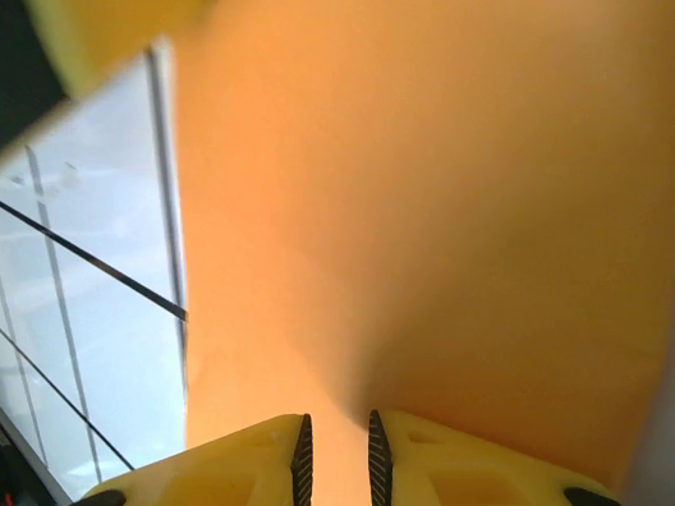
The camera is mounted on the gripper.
- Pick the farther one: the spot at pixel column 593, row 193 or the spot at pixel column 338, row 205.
- The spot at pixel column 338, row 205 is deeper.
- Estimate, in the real 3D scene, the distance from the spot at pixel column 9, row 339 to the spot at pixel column 338, row 205.
- They're about 311mm apart.
- How far away does the spot at pixel column 595, row 461 sit from the point where this was shot?
- About 76mm.
